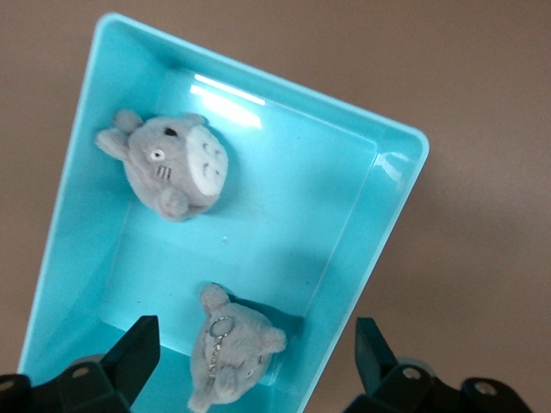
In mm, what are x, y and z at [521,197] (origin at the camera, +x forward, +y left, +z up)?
(328, -241, 13)

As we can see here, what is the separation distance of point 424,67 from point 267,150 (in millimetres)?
167

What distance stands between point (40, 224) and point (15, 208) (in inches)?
1.23

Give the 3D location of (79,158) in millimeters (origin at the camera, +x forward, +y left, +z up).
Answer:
(254, 152, 40)

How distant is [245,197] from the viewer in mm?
346

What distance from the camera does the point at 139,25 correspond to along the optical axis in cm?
22.4

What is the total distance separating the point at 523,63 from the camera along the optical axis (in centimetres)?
30.3

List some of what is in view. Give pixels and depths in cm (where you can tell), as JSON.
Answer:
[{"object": "keyring plush", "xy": [228, 356]}, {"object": "blue container", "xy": [284, 198], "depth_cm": 34.4}]

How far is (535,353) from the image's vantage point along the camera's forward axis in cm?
36.2

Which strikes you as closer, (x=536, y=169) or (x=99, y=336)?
(x=536, y=169)

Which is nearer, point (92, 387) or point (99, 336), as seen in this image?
point (92, 387)

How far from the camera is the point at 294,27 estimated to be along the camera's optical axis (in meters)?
0.309

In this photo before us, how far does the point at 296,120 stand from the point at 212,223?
137 mm

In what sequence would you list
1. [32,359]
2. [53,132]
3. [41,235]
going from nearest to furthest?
[32,359], [53,132], [41,235]

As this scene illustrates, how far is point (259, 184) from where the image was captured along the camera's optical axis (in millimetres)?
342

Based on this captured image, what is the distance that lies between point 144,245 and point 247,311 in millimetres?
136

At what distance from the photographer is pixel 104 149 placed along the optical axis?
10.17 inches

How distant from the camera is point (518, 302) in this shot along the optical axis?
351 mm
